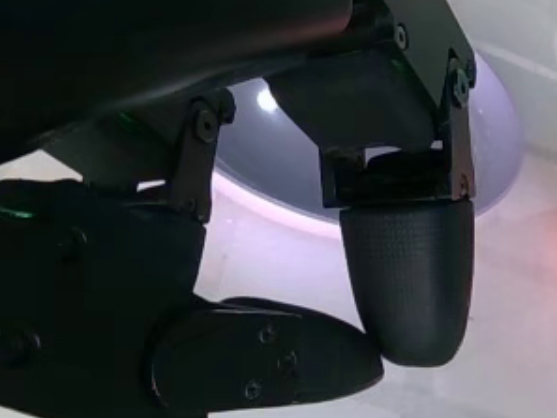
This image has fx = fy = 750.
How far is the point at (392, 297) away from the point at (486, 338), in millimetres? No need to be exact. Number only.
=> 186
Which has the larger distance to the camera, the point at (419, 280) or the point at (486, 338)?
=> point at (486, 338)
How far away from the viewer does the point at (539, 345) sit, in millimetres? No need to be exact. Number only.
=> 309
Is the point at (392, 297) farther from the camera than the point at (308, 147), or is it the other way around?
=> point at (308, 147)
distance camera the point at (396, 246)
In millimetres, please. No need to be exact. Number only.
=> 131
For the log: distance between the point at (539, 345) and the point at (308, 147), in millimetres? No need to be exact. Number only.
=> 134
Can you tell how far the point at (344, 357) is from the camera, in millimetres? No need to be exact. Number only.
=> 130
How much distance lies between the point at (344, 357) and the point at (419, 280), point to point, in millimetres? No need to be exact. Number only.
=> 19
